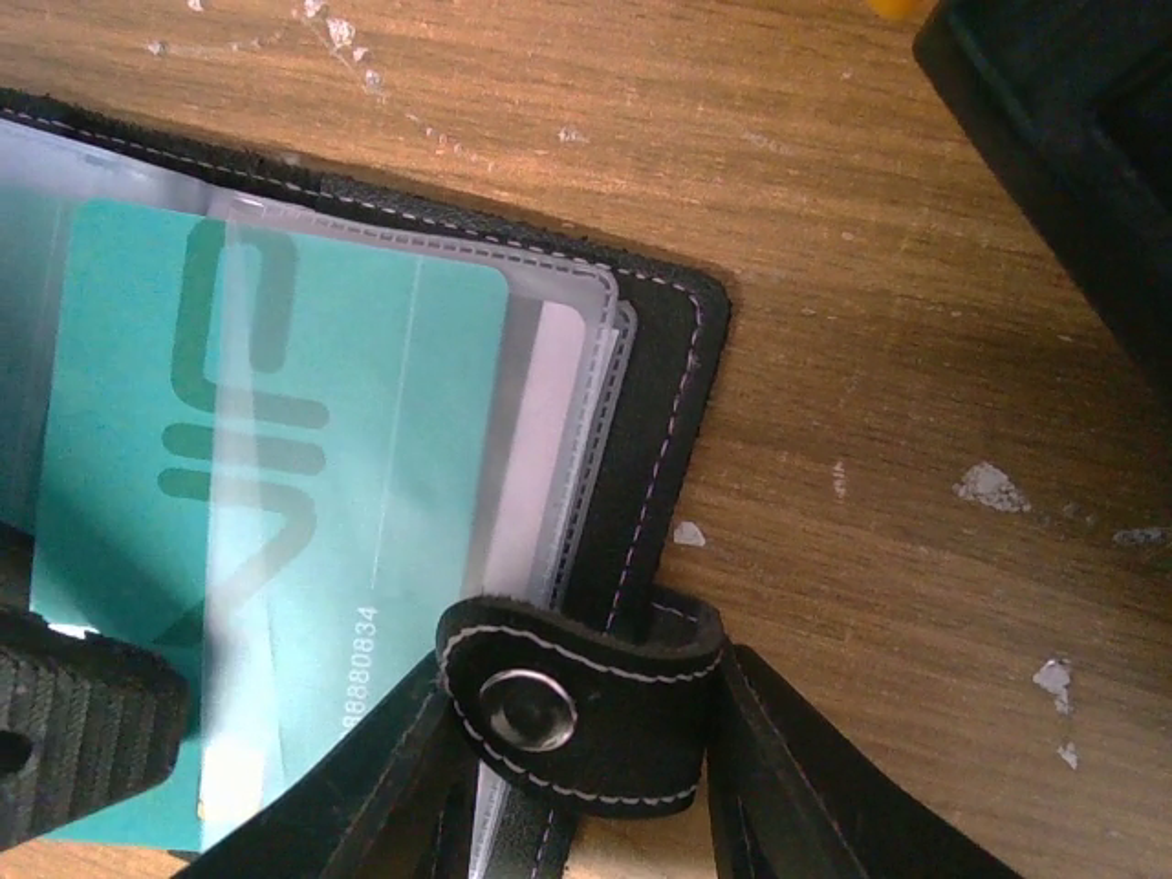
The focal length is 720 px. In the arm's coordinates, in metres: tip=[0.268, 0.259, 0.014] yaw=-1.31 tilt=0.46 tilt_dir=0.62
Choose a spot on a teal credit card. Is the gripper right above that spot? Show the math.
Teal credit card: pixel (270, 403)
Spot straight below the gripper: (592, 688)
Offset right in the image ≈ -0.040 m
Offset up in the image ≈ 0.039 m
Image right, in the arm's axes = (cos(yaw), sin(yaw)) = (cos(-1.31), sin(-1.31)) = (0.258, -0.966)
Image up, in the arm's axes = (-sin(yaw), cos(yaw)) = (0.966, 0.258)
Move = offset right × image right + offset up × image up = -0.040 × (0.258, -0.966) + 0.039 × (0.966, 0.258) = (0.027, 0.049) m
Goal = tip + move = (0.268, 0.259) + (0.027, 0.049) = (0.295, 0.308) m
Distance to move = √(0.027² + 0.049²) = 0.056 m
Lined up (within 0.02 m)? 0.056 ≥ 0.02, so no
